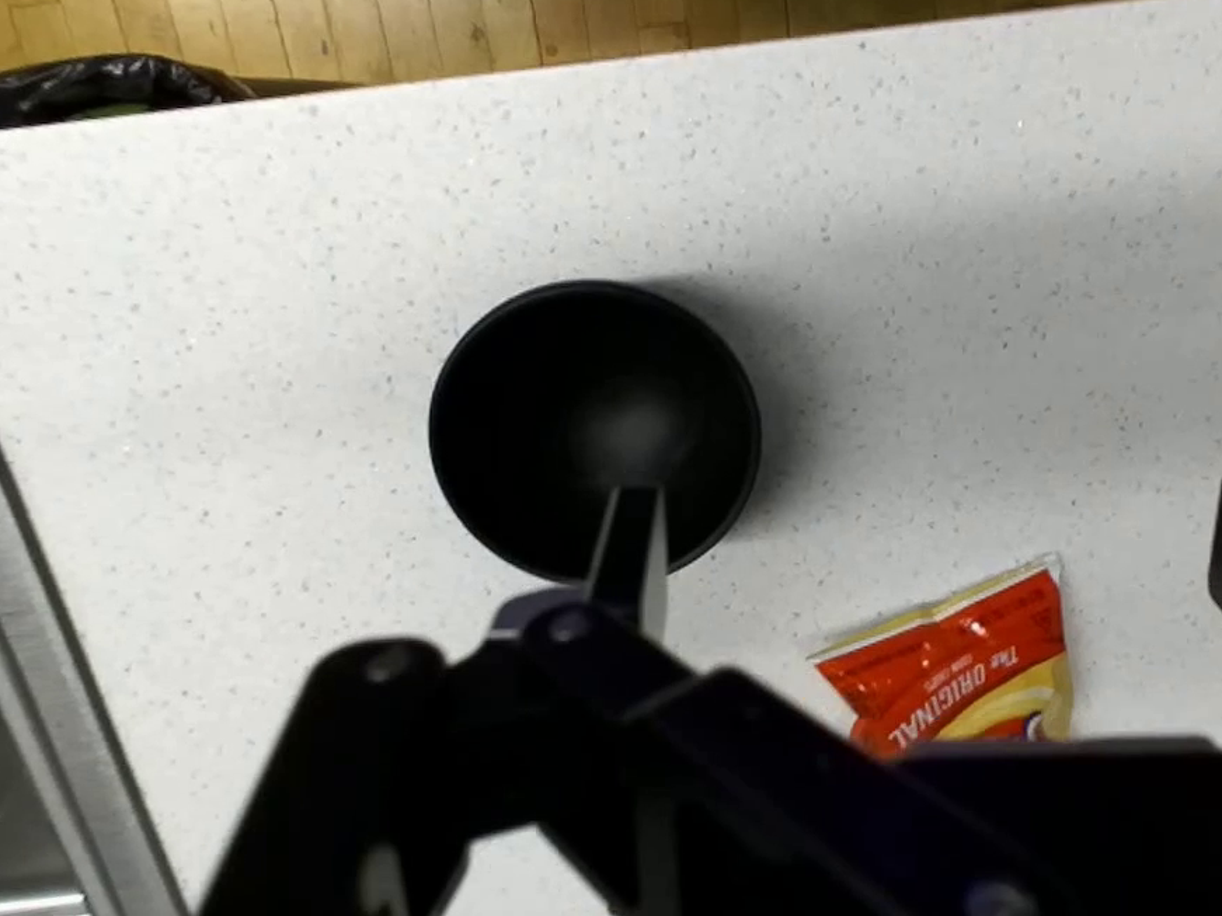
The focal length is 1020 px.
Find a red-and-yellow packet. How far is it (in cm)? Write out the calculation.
Pixel: (953, 671)
Edge pixels: (853, 726), (1063, 643)
Apparent size = √((1063 - 853)² + (726 - 643)²) = 226 px
True size ≈ 10.2 cm
Distance = focal length · true size / apparent size = 1020 · 10.2 / 226 = 46.0 cm
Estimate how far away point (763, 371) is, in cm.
43.6
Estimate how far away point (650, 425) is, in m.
0.435
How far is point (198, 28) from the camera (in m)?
1.432
